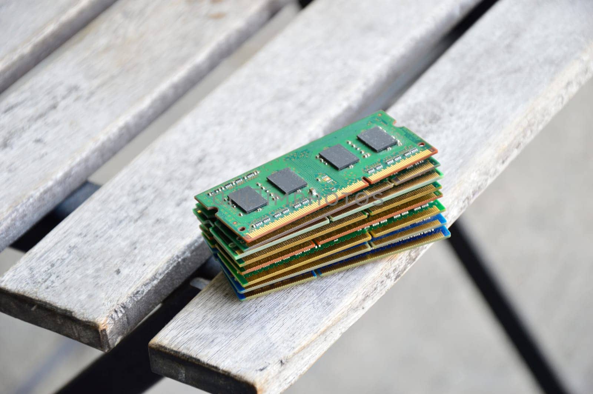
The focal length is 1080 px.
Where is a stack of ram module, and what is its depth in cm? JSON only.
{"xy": [325, 207], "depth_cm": 31.0}
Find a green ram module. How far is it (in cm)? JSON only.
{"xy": [314, 175], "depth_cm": 31.7}
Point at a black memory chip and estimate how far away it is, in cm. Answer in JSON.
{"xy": [377, 139], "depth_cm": 32.5}
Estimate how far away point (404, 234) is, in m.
0.33
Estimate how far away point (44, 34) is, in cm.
40.5
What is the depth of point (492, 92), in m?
0.38
